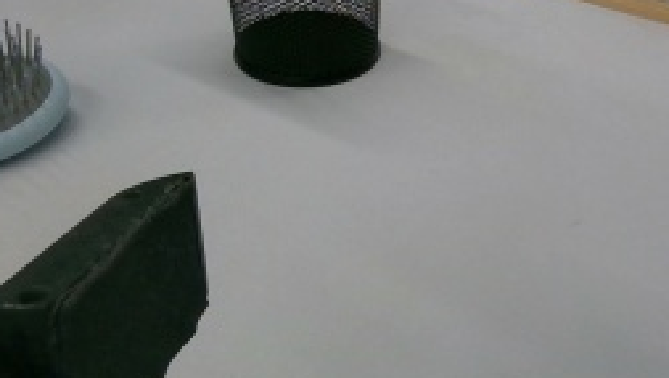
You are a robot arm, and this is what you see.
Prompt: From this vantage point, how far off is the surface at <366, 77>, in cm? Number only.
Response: 30.9

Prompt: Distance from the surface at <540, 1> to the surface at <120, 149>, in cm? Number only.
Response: 29.0

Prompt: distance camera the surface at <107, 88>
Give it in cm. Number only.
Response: 30.7

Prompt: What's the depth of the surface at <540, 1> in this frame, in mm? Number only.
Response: 385

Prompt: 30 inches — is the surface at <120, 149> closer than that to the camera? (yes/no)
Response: Yes.

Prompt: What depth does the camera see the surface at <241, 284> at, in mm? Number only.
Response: 204

